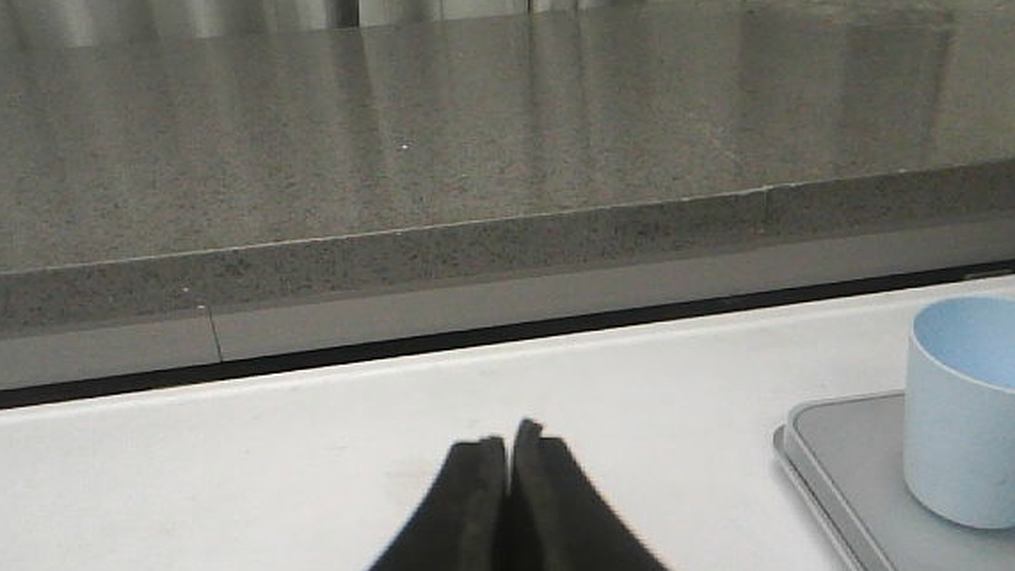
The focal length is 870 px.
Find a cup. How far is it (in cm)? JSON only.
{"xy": [989, 397], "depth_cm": 34.5}
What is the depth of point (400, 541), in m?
0.087
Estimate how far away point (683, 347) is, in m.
0.592
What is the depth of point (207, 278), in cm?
54.4
